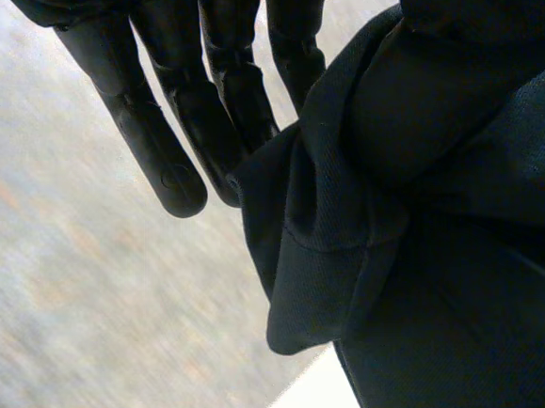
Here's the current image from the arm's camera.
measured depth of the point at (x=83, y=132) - 25 in
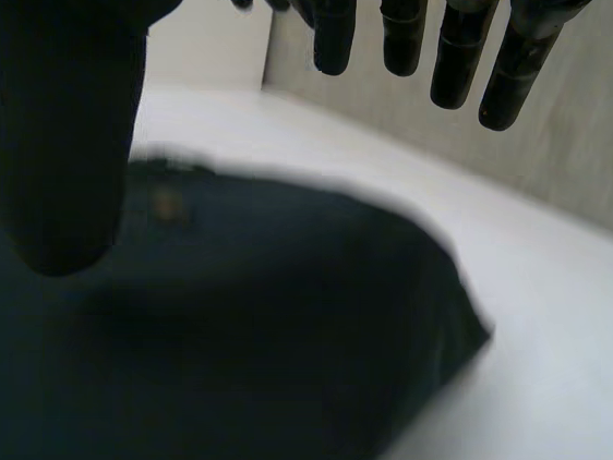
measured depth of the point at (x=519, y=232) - 20 in
